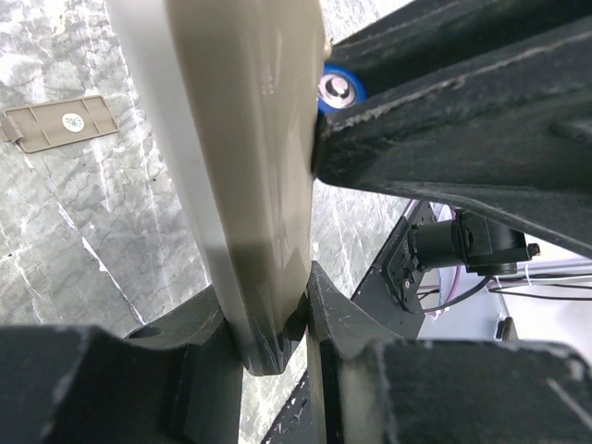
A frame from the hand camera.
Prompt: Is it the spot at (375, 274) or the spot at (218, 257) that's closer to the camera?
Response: Should be the spot at (218, 257).

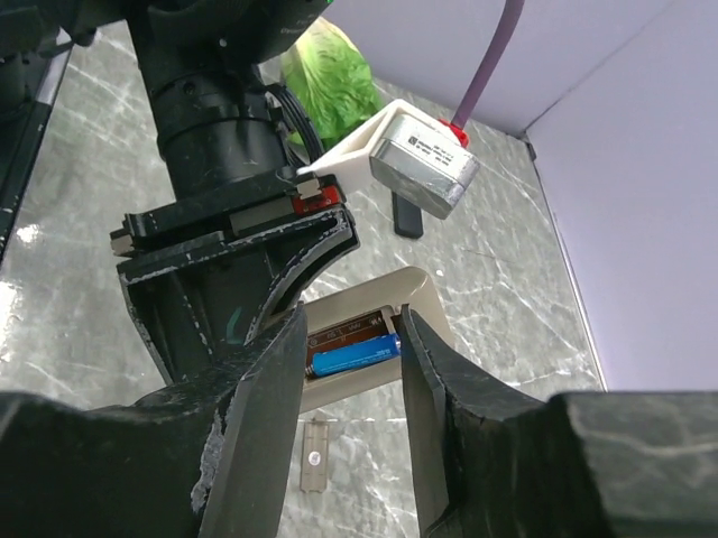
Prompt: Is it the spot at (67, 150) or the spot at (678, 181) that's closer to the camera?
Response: Should be the spot at (67, 150).

